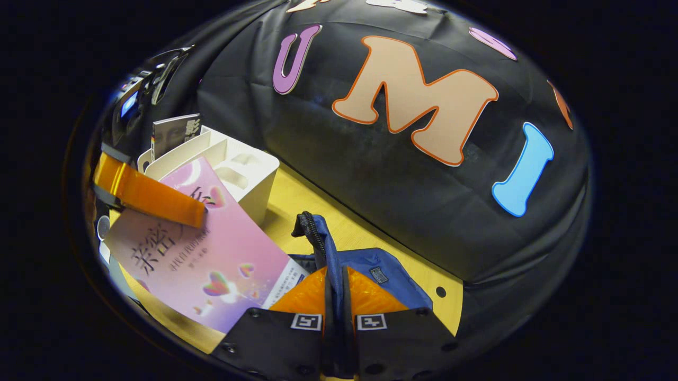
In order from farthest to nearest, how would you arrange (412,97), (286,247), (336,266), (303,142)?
(303,142)
(286,247)
(412,97)
(336,266)

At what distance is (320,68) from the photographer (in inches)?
13.94

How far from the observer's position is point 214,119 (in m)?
0.541

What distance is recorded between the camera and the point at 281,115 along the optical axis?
51.8 centimetres

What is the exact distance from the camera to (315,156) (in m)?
0.561

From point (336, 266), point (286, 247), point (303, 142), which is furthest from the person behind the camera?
point (303, 142)

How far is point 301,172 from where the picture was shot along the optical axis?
0.636 metres

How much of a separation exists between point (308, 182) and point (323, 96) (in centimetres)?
39.0

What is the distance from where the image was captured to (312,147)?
54.0 cm

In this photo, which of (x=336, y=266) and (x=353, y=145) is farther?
(x=353, y=145)

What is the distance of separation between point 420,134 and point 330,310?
16.96 inches

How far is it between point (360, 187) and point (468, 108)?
16.56 inches

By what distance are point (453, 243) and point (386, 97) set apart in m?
0.555

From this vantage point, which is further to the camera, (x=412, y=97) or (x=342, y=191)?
(x=342, y=191)

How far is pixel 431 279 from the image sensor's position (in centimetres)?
48.3

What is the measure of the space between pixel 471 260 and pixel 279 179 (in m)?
0.845

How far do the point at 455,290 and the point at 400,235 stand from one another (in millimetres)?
395

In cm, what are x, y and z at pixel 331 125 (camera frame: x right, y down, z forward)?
(-2.3, -23.3, 46.3)

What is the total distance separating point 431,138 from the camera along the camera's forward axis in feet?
1.163

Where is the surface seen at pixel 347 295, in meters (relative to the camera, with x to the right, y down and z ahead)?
(0.005, 0.072, 0.090)

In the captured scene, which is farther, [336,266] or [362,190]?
[362,190]

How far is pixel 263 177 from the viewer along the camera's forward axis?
337 mm

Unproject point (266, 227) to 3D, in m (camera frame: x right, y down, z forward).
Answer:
(-0.204, 0.103, 0.438)
